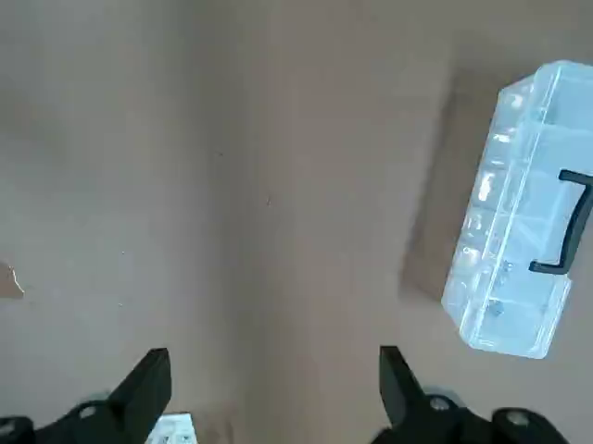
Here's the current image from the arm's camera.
point (432, 174) camera depth	0.541 m.
point (456, 373) depth from viewpoint	0.600 m.
point (228, 257) depth	0.576 m.
camera depth of point (380, 38)	0.508 m.
point (134, 34) range from camera	0.519 m.
depth of point (443, 58)	0.510 m.
sensor-to-point (441, 233) distance	0.558 m.
